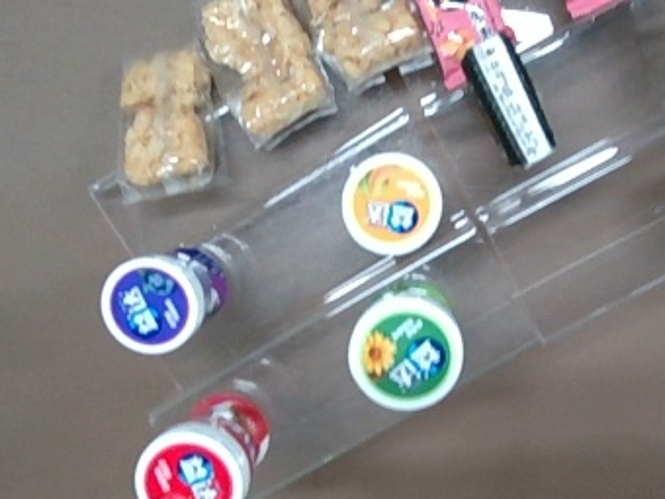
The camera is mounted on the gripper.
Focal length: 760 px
**I need to know if the green gum at (409, 347) is closer than 8.2 in to the camera. Format: JSON**
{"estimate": false}

**How far into the scene is the spot at (353, 474), counting from the camera, in inches? Format: JSON**
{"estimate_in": 23.9}

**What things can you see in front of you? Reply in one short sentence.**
I see four small round containers with purple, orange, green and red lid labels, three clear-wrapped crunchy-looking snacks, pink packaging, a black item with a white label, and clear plastic trays or dividers.

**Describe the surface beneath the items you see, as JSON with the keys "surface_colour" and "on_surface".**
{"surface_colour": "greyish brown", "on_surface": "clear plastic trays or dividers"}

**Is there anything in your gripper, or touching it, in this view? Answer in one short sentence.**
I can't see my gripper's fingers in this view, and nothing appears to be held.

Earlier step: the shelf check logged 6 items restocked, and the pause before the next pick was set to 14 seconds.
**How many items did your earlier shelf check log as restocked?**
6 items

**What's the z-distance of the spot at (591, 194) from the camera, in inches? Format: JSON**
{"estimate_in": 22.2}

